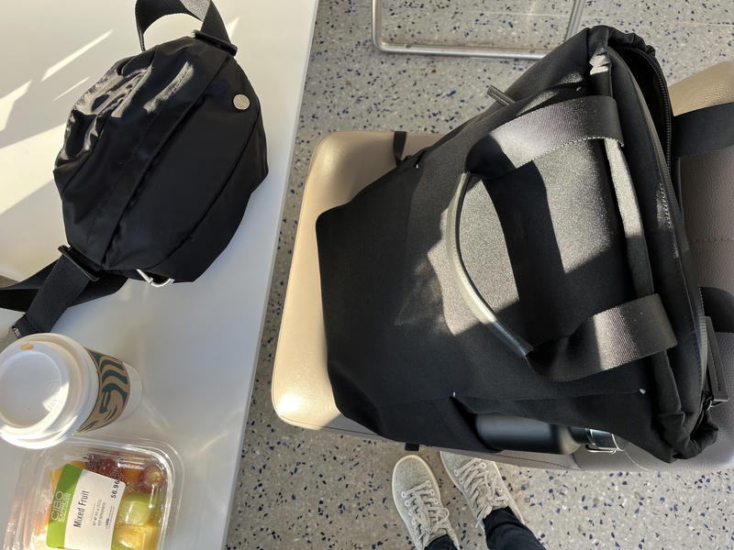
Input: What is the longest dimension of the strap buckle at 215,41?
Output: 5.1 centimetres.
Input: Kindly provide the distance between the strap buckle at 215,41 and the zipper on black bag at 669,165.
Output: 48.9 centimetres.
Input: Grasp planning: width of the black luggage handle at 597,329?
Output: 24.1 centimetres.
